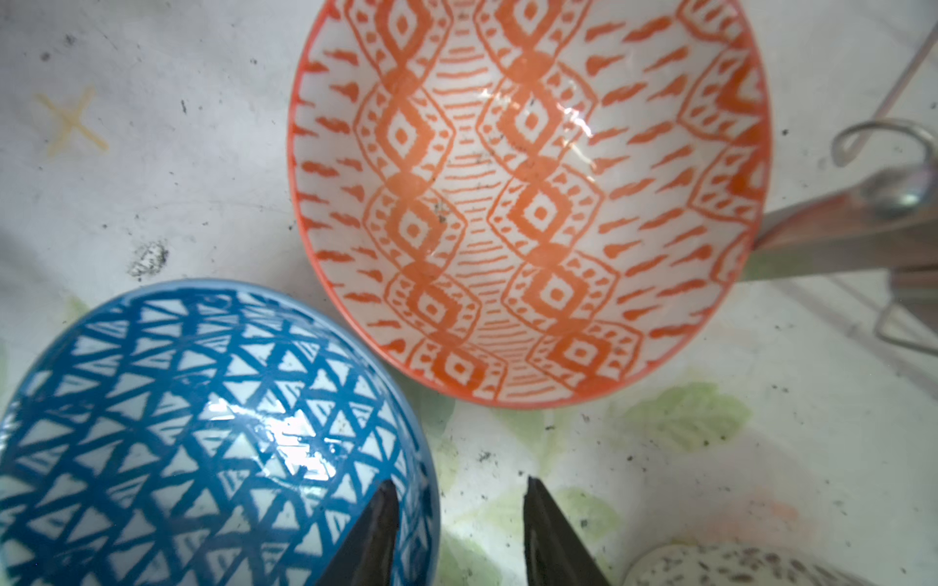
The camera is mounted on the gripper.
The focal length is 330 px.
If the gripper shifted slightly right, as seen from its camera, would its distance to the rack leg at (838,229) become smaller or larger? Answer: Smaller
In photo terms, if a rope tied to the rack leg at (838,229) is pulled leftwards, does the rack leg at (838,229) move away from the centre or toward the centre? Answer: Toward the centre
